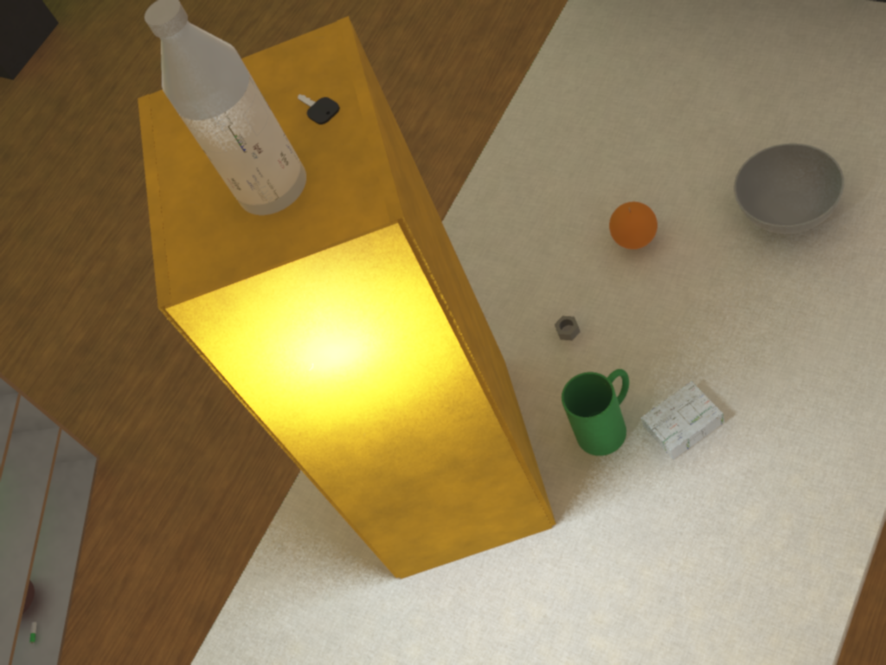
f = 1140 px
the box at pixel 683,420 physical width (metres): 0.09
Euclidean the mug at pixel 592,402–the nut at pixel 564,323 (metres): 0.16
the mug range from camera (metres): 1.59
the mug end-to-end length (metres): 0.12
